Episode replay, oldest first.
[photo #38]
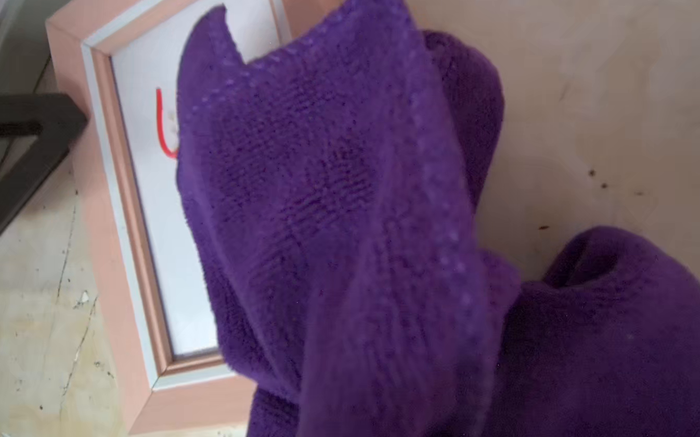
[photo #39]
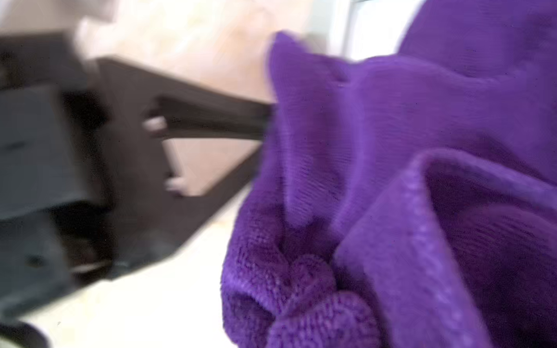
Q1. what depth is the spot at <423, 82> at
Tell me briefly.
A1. The camera is separated from the spot at <423, 82> by 3.7 inches.

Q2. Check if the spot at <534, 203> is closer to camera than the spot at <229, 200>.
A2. Yes

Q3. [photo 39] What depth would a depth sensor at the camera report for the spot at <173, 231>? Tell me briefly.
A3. Measured from the camera, the spot at <173, 231> is 3.7 inches away.

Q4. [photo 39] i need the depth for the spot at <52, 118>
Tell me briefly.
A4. The spot at <52, 118> is at a depth of 2.8 inches.

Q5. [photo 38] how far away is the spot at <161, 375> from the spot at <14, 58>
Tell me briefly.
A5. The straight-line distance between the spot at <14, 58> and the spot at <161, 375> is 7.1 inches.

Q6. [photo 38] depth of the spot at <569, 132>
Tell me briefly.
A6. From the lens, the spot at <569, 132> is about 4.6 inches away.

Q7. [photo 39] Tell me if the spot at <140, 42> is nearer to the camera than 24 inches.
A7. Yes

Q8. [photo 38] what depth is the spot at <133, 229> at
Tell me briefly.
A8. The camera sees the spot at <133, 229> at a depth of 6.8 inches.

